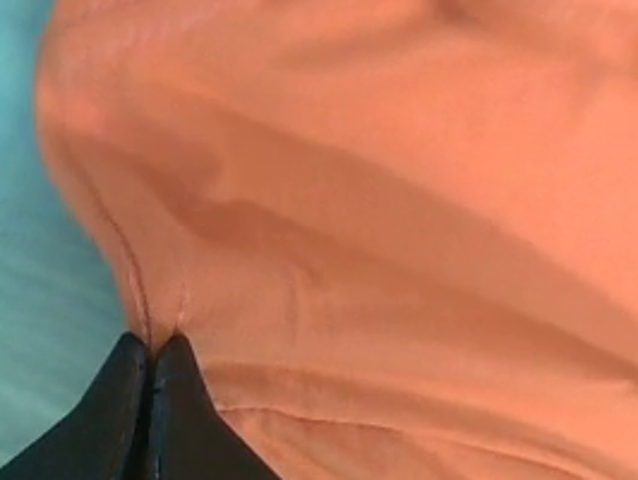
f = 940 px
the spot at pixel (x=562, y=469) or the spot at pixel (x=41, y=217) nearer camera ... the spot at pixel (x=41, y=217)
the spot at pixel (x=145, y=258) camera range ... 19.0 cm
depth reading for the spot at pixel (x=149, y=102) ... 18.3 cm
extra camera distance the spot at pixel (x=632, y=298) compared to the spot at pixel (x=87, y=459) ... 12.7 cm
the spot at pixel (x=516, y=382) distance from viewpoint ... 21.8 cm
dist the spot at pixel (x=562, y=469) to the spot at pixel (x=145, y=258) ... 11.3 cm
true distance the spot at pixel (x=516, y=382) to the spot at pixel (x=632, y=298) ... 3.1 cm
